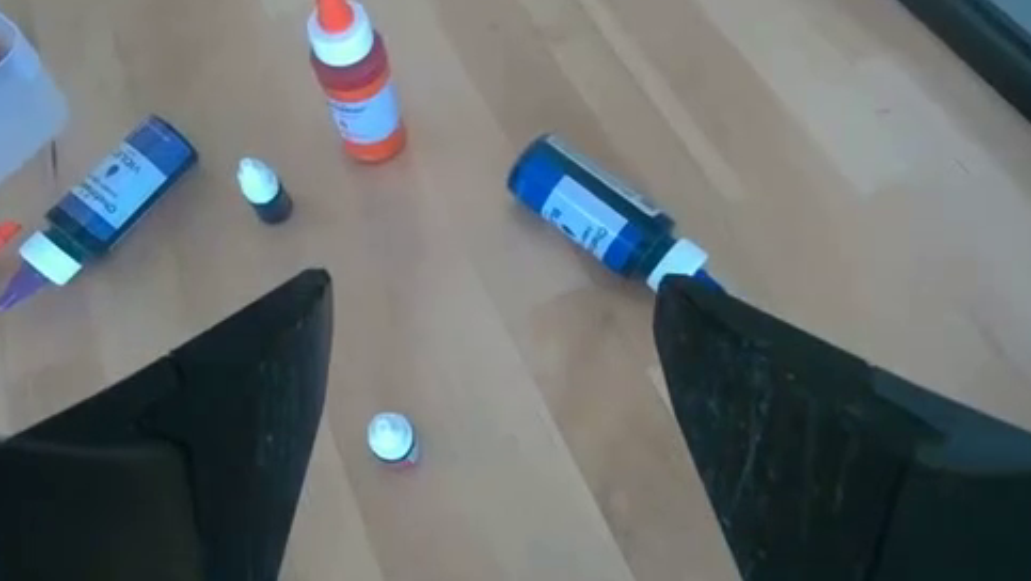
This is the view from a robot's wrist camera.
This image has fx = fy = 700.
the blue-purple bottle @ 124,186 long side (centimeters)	12.4
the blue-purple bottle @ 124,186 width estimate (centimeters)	3.2
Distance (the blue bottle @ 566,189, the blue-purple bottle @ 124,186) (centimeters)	21.9
